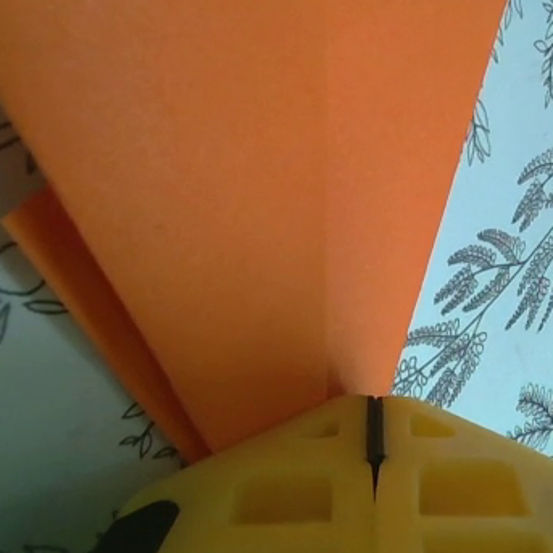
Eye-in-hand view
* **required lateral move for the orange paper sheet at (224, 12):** Left.
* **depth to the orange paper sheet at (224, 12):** 6.6 cm.
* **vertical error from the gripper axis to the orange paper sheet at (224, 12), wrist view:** 6.1 cm up.
